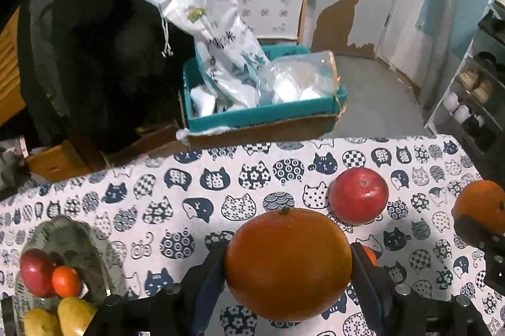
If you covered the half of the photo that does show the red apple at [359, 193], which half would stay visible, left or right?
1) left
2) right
1) left
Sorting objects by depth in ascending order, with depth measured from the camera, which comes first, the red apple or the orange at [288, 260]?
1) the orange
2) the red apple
1) the orange
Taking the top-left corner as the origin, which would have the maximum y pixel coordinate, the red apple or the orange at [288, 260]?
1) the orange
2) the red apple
1) the orange
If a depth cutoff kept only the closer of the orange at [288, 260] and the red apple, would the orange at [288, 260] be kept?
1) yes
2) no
1) yes
